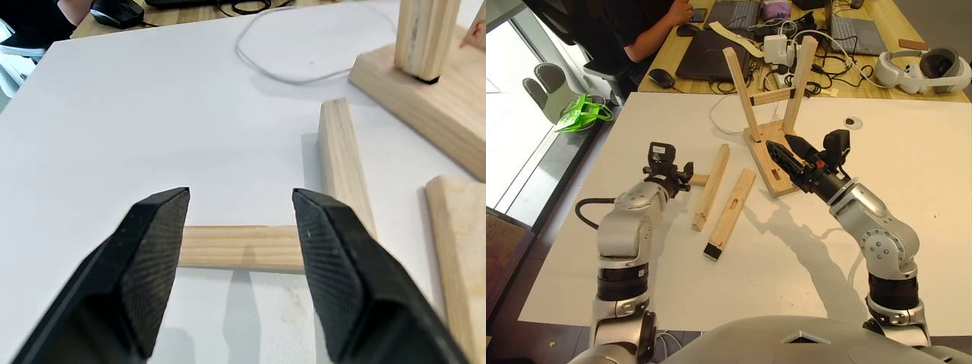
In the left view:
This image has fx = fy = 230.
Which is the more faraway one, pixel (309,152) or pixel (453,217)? pixel (309,152)
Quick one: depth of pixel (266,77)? 0.285 m
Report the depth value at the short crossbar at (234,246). 0.154 m
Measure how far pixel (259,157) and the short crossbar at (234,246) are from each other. 0.094 m
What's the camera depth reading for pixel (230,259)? 0.150 m
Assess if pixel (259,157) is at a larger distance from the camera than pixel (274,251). yes
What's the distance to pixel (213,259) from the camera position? 0.151 m
